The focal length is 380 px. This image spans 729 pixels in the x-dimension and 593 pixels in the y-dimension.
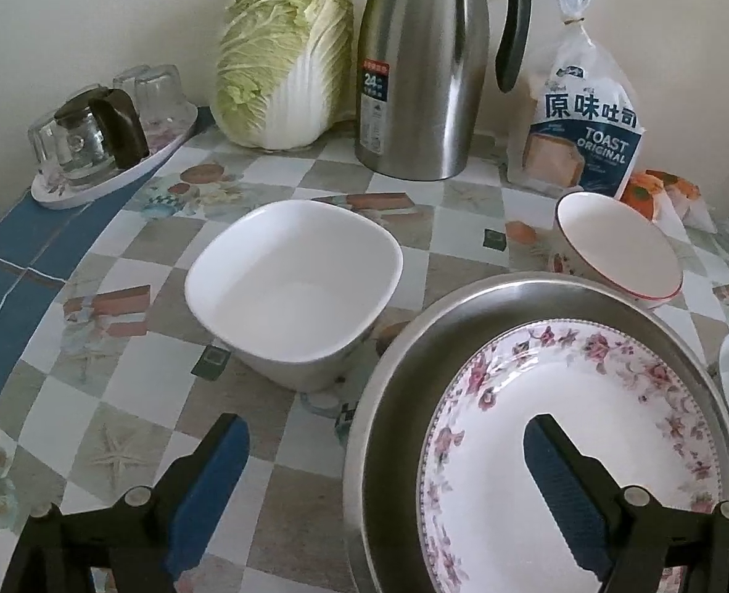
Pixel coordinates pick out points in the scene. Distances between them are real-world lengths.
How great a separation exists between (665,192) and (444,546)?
0.442 m

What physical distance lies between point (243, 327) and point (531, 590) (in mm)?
230

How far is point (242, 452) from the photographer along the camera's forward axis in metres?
0.103

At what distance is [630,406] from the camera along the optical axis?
17.4 centimetres

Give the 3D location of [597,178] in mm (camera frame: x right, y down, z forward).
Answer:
(236, -124, 322)

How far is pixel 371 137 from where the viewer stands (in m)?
0.357

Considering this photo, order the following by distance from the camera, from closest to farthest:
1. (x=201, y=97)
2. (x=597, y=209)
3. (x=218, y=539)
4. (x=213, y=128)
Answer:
1. (x=218, y=539)
2. (x=597, y=209)
3. (x=213, y=128)
4. (x=201, y=97)

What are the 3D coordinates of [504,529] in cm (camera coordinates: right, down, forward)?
(6.3, 10.6, 14.1)

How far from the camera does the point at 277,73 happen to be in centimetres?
30.3

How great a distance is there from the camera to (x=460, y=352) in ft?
0.550

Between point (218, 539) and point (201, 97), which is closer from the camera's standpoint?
point (218, 539)

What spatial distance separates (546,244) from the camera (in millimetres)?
310

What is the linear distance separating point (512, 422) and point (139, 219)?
0.361 m

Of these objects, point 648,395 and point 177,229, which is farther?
point 177,229

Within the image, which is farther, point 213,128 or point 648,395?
point 213,128

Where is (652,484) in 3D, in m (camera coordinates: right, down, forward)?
(0.162, 0.105, 0.149)

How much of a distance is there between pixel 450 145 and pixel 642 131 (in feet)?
0.647

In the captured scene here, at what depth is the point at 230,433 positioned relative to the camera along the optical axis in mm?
97

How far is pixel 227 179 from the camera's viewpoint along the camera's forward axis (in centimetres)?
36.3

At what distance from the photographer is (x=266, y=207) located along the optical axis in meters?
0.231

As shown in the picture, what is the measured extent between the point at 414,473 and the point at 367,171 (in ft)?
1.043

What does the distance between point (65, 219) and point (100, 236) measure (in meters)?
0.092

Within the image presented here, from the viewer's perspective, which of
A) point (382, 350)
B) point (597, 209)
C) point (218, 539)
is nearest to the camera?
point (218, 539)
